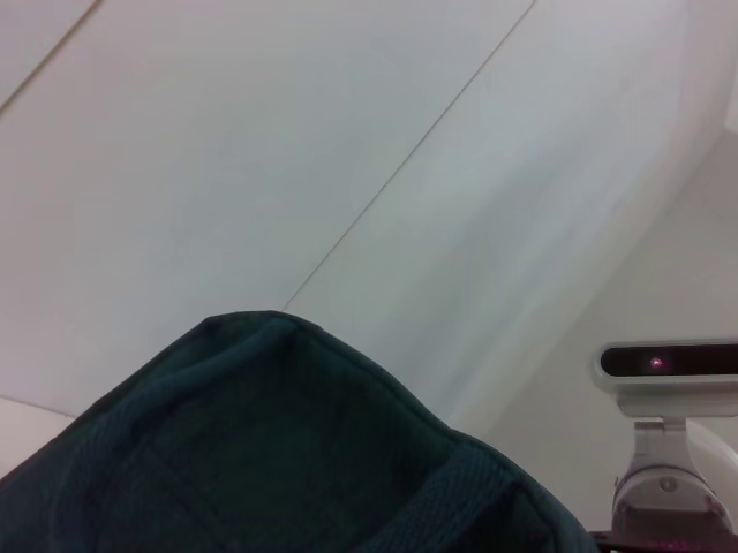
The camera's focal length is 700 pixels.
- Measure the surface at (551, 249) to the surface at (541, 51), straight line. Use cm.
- Around 49.4 cm, point to point.
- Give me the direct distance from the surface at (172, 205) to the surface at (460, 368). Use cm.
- The distance is about 81.4 cm.
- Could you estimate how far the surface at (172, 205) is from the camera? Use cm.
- Looks like 53.6 cm.
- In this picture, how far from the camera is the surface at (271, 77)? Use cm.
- About 53.2 cm.
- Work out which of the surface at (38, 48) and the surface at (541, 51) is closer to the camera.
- The surface at (38, 48) is the nearer one.
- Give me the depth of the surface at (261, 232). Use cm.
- That's 63.0 cm.
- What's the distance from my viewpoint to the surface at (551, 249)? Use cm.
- I'd estimate 122.7 cm.
